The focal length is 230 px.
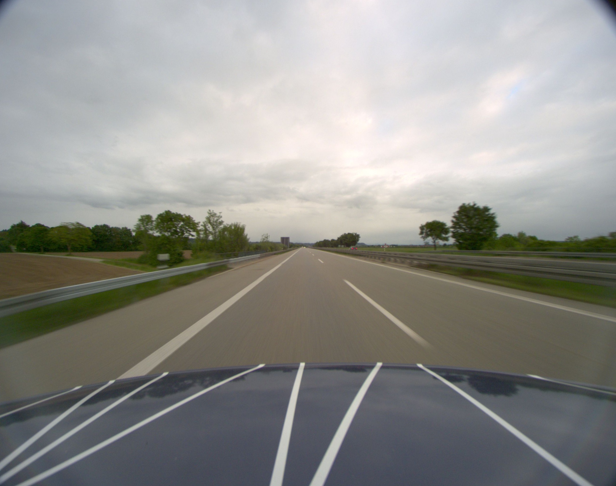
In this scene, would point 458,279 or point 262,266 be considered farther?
point 262,266

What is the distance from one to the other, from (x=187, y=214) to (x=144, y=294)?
182ft

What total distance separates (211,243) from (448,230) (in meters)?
50.1

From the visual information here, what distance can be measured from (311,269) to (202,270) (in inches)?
276

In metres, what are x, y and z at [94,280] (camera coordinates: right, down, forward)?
(-24.13, 4.24, 25.04)

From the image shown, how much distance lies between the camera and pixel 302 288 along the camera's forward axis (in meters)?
8.89

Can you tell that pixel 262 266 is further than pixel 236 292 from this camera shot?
Yes

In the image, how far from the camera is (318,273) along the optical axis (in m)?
13.4

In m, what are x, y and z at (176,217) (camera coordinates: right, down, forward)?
(-31.03, -5.99, 52.92)

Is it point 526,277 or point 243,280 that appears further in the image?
point 243,280

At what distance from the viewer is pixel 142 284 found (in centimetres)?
755

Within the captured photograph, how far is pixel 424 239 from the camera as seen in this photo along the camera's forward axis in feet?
177

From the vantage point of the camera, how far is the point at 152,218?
54807mm

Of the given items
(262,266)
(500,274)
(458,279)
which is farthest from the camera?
(262,266)

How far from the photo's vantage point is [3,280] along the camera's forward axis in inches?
957

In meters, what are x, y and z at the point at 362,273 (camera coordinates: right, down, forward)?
(3.10, 1.75, 13.11)

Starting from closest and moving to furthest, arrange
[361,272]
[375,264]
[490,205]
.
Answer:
[361,272], [375,264], [490,205]

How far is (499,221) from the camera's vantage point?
132 ft

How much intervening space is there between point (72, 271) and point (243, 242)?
24.7 m

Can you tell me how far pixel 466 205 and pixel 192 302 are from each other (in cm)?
4689

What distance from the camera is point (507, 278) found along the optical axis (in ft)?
31.0

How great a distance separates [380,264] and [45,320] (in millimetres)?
18200

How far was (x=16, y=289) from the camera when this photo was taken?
19.6 m
